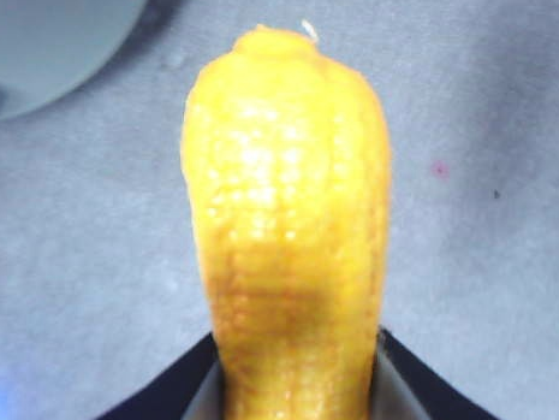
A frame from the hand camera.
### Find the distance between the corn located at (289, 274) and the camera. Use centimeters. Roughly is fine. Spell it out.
twelve centimetres

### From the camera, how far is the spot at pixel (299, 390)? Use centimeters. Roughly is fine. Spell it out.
thirteen centimetres

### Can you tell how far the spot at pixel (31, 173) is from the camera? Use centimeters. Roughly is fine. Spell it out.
thirty-six centimetres

